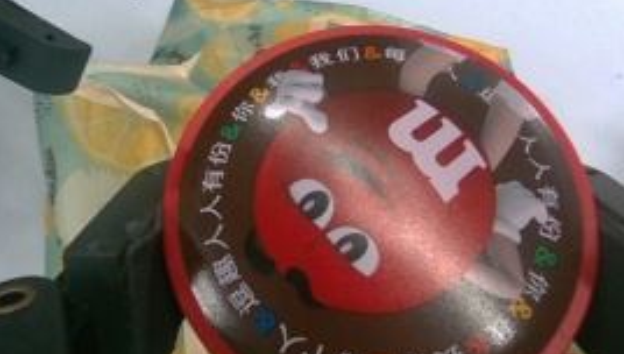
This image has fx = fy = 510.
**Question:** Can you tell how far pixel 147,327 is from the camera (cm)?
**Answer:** 7.3

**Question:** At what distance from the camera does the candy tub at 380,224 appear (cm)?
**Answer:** 7.6

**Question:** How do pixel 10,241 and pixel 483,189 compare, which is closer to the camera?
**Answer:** pixel 483,189

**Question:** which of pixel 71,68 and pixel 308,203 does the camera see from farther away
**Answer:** pixel 71,68

